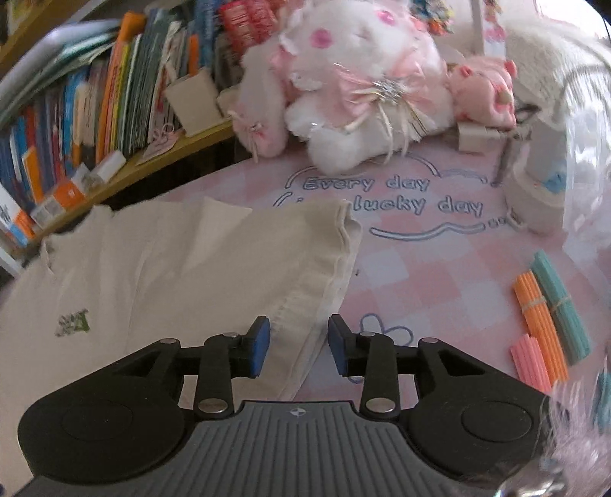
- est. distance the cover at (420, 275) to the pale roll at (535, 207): 101 millimeters
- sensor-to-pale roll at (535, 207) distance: 143 millimeters
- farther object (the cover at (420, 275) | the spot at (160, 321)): The spot at (160, 321)
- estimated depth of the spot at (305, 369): 152 millimeters
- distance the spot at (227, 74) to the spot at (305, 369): 330 millimeters
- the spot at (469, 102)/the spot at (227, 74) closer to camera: The spot at (469, 102)
